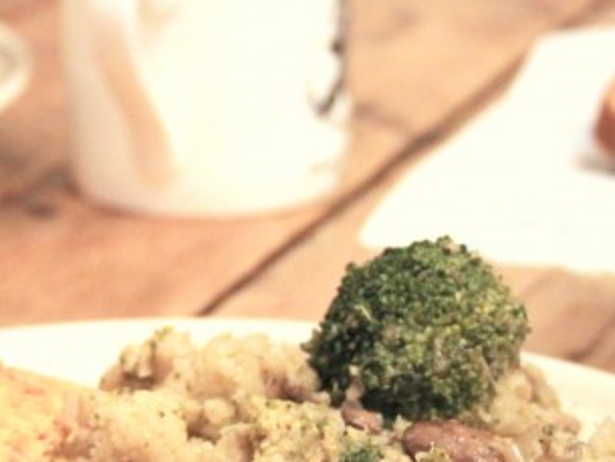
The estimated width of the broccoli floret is 4.4 cm.
